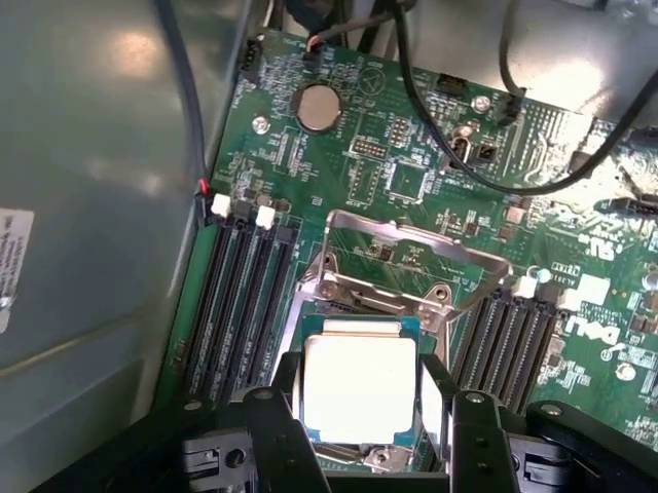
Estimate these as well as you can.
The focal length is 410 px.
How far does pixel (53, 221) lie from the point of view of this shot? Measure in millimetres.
About 103 millimeters from the camera.

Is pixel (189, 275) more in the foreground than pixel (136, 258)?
no

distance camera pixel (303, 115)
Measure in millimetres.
The camera is 185 millimeters from pixel (303, 115).

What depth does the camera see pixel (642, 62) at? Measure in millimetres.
About 189 millimeters.

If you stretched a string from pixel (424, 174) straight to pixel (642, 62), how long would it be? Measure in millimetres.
That's roughly 117 millimeters.

